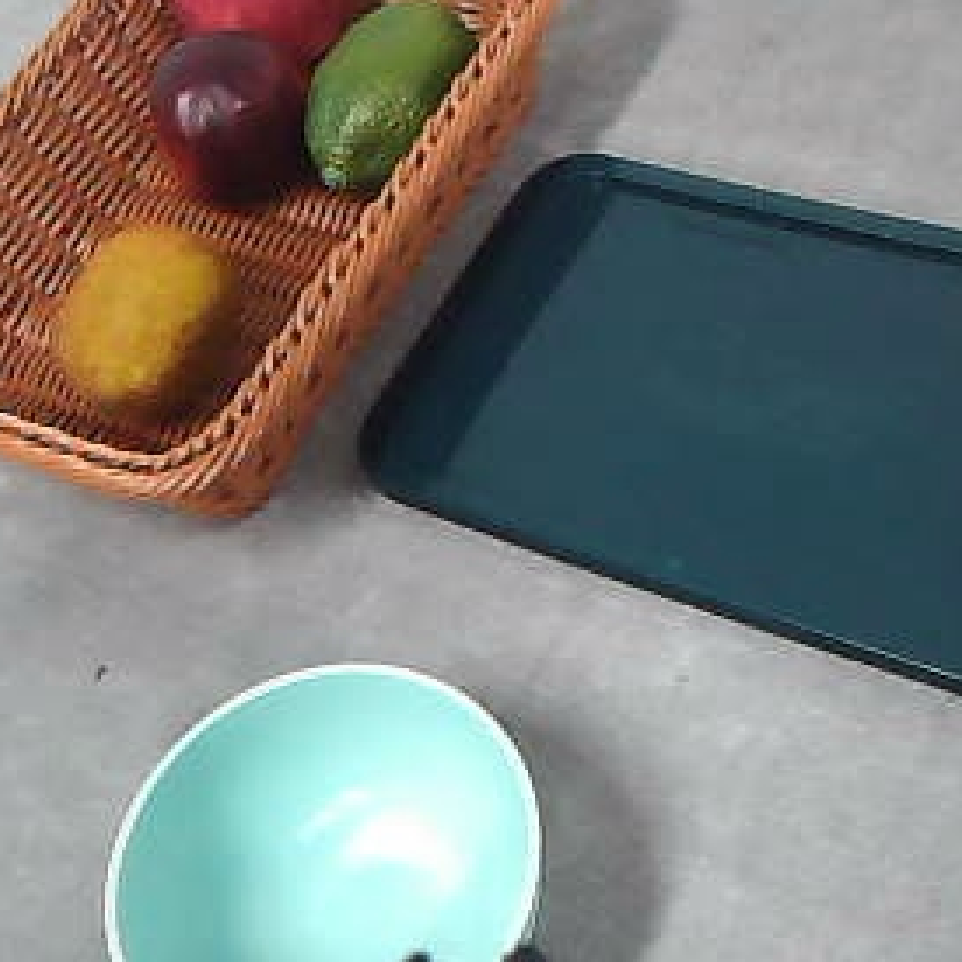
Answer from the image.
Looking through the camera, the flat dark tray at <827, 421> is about 512 mm away.
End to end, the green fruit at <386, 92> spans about 77 mm.
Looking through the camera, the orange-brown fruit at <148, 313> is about 541 mm away.
